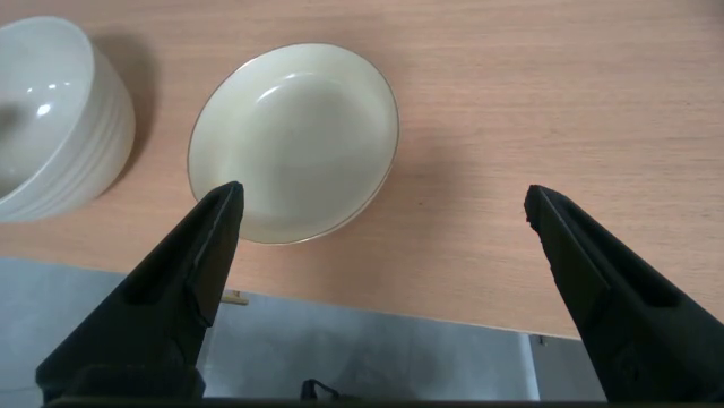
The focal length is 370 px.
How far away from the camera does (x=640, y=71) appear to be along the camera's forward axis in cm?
24.6

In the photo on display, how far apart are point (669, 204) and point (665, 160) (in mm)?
29

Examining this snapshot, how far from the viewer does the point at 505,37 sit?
0.275 meters

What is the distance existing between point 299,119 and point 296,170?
42mm

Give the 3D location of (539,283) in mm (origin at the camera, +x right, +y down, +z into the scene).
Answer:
(99, 45, 206)

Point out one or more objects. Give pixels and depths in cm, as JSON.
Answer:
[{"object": "shallow bowl", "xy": [295, 143], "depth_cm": 26.7}, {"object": "deep bowl", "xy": [45, 113], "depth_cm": 30.8}]

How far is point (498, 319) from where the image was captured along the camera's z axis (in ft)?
0.662

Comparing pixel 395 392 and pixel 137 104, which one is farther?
pixel 395 392

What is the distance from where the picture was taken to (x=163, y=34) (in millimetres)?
340

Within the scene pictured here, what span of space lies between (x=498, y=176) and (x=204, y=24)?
11.30 inches

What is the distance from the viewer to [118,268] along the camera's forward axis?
0.826 ft

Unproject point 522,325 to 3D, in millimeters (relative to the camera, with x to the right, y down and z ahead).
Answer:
(86, 66, 199)

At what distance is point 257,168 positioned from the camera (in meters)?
0.264

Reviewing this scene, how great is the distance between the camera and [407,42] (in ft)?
0.944

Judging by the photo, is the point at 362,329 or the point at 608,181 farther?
the point at 362,329

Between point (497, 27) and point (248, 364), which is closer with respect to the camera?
point (497, 27)

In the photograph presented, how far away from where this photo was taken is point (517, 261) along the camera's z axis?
0.212 metres

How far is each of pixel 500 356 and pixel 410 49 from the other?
81.0cm
